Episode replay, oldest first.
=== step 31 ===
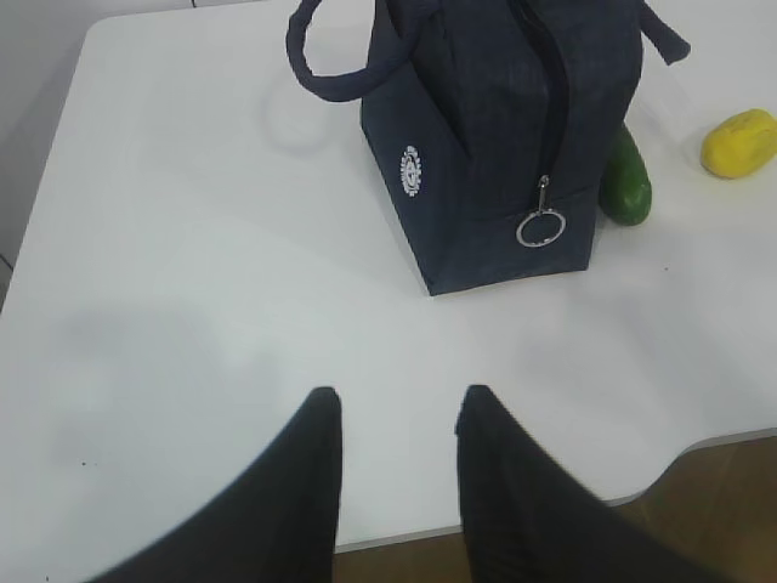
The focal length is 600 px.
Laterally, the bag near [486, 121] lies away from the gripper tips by 2.0 inches right.
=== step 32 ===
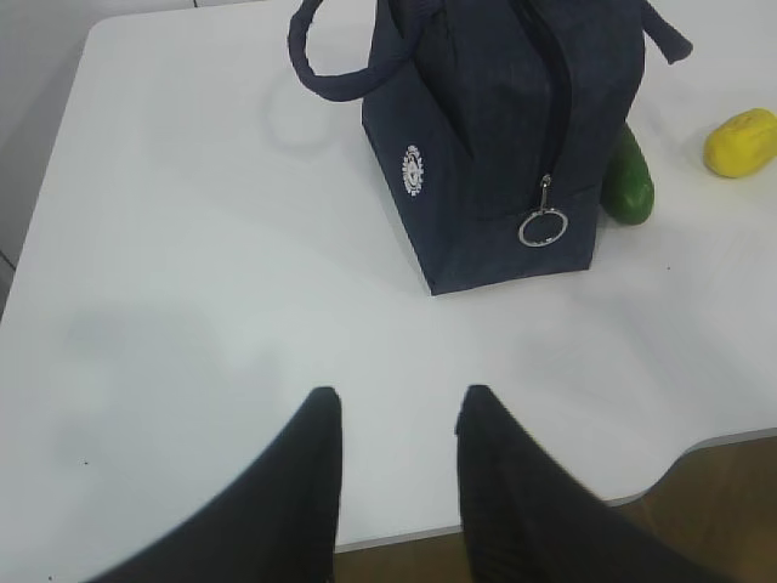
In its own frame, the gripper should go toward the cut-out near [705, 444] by 7.6 inches right and 6.4 inches down.
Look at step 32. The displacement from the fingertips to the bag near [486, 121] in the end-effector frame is 2.0 inches right, 1.3 inches up and 9.3 inches forward.
